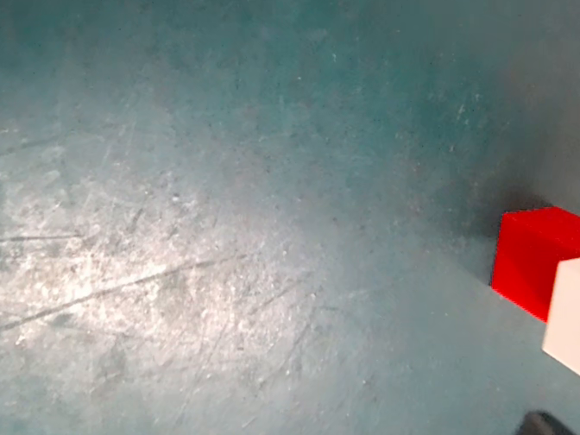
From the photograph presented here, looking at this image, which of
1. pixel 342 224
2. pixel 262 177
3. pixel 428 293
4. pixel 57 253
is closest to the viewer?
pixel 57 253

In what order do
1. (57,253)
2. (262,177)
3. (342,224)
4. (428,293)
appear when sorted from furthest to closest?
(428,293) > (342,224) > (262,177) > (57,253)

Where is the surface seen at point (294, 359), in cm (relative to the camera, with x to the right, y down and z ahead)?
(0.0, 4.6, 21.7)

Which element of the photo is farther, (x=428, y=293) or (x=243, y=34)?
(x=428, y=293)

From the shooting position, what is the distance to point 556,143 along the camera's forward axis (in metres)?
0.246

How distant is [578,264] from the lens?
213mm

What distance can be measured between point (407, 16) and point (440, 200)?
68mm

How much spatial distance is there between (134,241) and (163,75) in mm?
47

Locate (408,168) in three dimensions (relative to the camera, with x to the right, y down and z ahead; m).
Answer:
(0.041, -0.017, 0.213)

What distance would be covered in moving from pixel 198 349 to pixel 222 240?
36 mm

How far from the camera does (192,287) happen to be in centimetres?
18.6

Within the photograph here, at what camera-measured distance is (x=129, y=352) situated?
0.183m

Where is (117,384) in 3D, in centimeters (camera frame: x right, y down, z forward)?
(-5.5, 4.8, 18.5)

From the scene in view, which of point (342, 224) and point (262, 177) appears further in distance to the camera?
point (342, 224)

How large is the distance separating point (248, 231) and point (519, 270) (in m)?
0.116

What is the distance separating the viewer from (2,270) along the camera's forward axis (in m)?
0.155

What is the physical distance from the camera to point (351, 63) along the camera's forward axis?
0.186m

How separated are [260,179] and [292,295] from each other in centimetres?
4.3

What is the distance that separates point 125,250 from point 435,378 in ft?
0.482

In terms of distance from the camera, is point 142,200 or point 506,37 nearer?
point 142,200

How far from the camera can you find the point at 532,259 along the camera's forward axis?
0.237m

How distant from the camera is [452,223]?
233 millimetres

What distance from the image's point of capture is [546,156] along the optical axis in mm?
246
